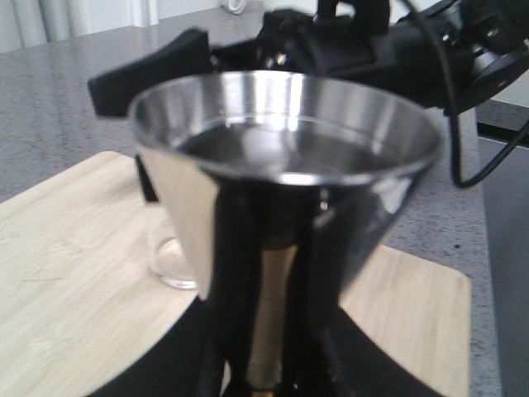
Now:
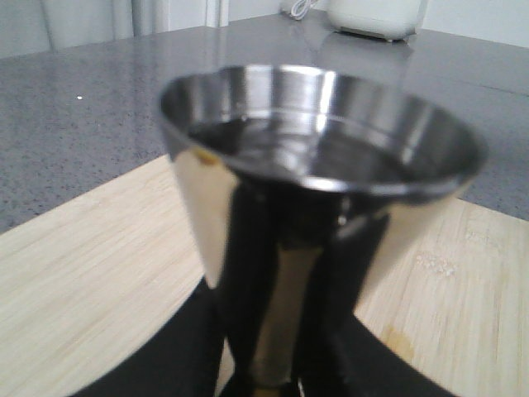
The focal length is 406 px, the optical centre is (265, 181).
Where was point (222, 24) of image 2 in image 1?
[152, 22]
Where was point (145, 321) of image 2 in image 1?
out of view
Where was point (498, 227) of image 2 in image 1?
hidden
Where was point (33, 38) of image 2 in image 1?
out of view
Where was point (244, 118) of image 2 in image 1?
moved
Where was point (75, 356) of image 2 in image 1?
out of view
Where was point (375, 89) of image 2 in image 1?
moved
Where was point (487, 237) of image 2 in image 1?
hidden
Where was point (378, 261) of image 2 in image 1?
on the gripper
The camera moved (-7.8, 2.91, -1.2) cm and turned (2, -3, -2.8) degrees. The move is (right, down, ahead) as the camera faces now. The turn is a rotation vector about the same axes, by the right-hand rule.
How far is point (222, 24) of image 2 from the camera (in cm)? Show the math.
In image 1: (152, 22)
Lens distortion: small
With the camera's turn undone = (152, 22) rotated by (-2, 3, 2.8) degrees = (183, 35)
Disparity in x = 183 - 222 = -39 px
Pixels from centre = 183 - 265 = -82 px
Depth = (focal length * move right - pixels from centre * move ahead) / disparity = (406 * (-7.8) - (-82) * (-1.2)) / (-39) = (-3166.8 - 98.4) / (-39) = -3265.2 / (-39) = 83.7 cm
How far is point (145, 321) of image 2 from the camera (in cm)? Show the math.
In image 1: out of view, so can't triangulate
Depth ~ 16.3 cm
